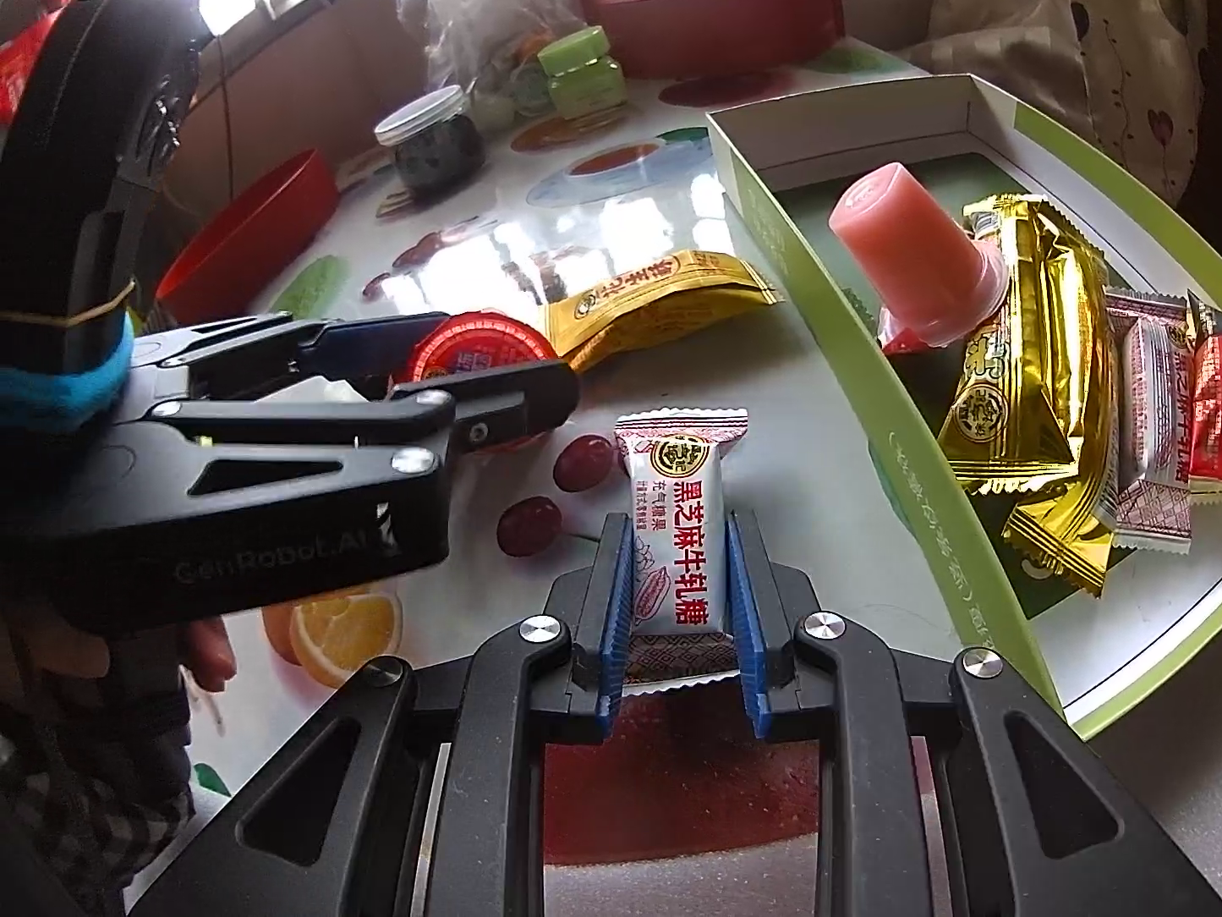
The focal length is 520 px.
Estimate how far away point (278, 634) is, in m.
0.132
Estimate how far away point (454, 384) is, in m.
0.112
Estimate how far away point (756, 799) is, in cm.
8.7
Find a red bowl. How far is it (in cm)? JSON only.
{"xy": [242, 250], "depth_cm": 29.2}
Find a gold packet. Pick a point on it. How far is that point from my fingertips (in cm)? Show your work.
Where the fingertips would meet: at (679, 535), depth ≈ 12.9 cm
Gold packet: at (683, 292), depth ≈ 16.0 cm
Ahead = object depth - fingertip depth = 16.0 - 12.9 = 3.1 cm
Right of the fingertips ≈ 0.2 cm
Down from the fingertips ≈ -6.8 cm
Total distance = sqrt(ahead^2 + right^2 + down^2) = sqrt(3.1^2 + 0.2^2 + (-6.8)^2) = 7.5 cm
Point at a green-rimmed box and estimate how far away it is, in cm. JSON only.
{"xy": [786, 155], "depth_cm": 22.2}
